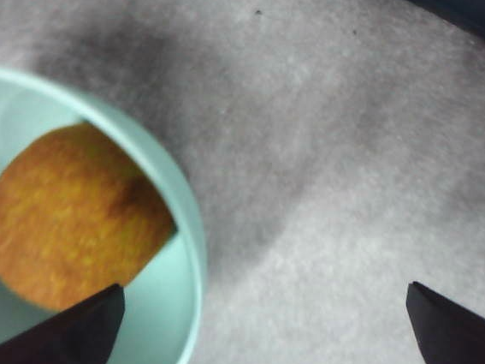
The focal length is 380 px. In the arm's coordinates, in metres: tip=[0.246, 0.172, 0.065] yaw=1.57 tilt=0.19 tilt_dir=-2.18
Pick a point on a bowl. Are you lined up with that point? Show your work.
Bowl: at (27, 105)
Spot straight below the gripper: (282, 247)
Offset right in the image ≈ -0.093 m
Offset up in the image ≈ 0.057 m
Image right, in the arm's axes = (cos(yaw), sin(yaw)) = (cos(1.57), sin(1.57)) = (0.001, 1.000)
Image up, in the arm's axes = (-sin(yaw), cos(yaw)) = (-1.000, 0.001)
Move = offset right × image right + offset up × image up = -0.093 × (0.001, 1.000) + 0.057 × (-1.000, 0.001) = (-0.057, -0.093) m
Goal = tip + move = (0.246, 0.172) + (-0.057, -0.093) = (0.189, 0.079) m
Length of the move = √((-0.057)² + (-0.093)²) = 0.109 m
Lined up (within 0.02 m)? 0.109 ≥ 0.02, so no
